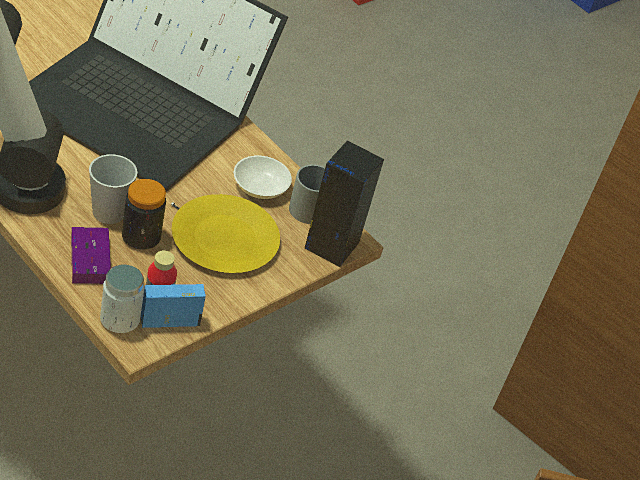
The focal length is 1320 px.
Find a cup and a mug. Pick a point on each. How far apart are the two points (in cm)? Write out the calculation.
Cup: pixel (110, 186), depth ≈ 213.1 cm
Mug: pixel (306, 192), depth ≈ 224.8 cm
Gap across the image ≈ 31.5 cm
Depth gap = 224.8 - 213.1 = 11.7 cm
Distance = √(gap across the image² + depth gap²) = √(31.5² + 11.7²) = 33.6 cm
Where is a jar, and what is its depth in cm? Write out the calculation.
Location: (122, 298)
Edge pixels: (118, 332), (126, 265)
Apparent size = √((126 - 118)² + (332 - 265)²) = 67 px
True size ≈ 10.8 cm
Distance = focal length · true size / apparent size = 1320 · 10.8 / 67 = 212.8 cm
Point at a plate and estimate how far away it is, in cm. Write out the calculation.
Location: (225, 233)
Edge pixels: (172, 233), (279, 233)
Apparent size = 279 - 172 = 107 px
True size ≈ 18.2 cm
Distance = focal length · true size / apparent size = 1320 · 18.2 / 107 = 224.5 cm
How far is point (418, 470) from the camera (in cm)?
283.0
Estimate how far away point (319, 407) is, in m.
2.898
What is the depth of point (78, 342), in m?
2.898
